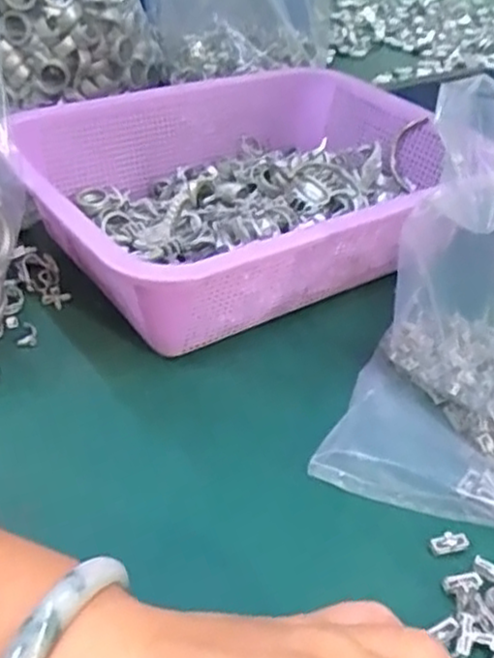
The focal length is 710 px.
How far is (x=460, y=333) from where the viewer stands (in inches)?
16.26

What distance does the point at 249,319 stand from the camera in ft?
1.386

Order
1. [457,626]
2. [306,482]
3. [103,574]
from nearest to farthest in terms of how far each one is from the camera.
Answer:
[103,574] → [457,626] → [306,482]

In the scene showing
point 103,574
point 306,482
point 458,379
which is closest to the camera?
point 103,574

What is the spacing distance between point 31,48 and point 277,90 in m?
0.201

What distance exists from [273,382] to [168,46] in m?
0.424

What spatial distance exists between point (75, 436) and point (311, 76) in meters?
0.392

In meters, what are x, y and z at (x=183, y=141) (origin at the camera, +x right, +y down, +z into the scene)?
(-0.050, -0.147, 0.553)

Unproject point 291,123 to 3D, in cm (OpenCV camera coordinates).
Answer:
(3.7, -17.3, 59.3)

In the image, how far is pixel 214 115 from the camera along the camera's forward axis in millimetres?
556

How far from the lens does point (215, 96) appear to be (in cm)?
54.4

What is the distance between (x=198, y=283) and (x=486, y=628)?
18.9 centimetres

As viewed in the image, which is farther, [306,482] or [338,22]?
[338,22]

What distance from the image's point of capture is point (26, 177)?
0.383 metres

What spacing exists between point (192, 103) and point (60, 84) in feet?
0.424

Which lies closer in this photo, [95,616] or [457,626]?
[95,616]

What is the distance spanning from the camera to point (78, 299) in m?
0.439

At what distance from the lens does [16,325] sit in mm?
420

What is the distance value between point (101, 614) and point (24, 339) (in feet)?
0.744

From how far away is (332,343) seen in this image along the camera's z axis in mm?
430

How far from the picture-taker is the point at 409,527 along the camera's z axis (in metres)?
0.332

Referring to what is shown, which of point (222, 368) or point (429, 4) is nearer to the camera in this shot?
point (222, 368)

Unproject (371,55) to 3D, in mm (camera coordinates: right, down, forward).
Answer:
(157, -345, 886)
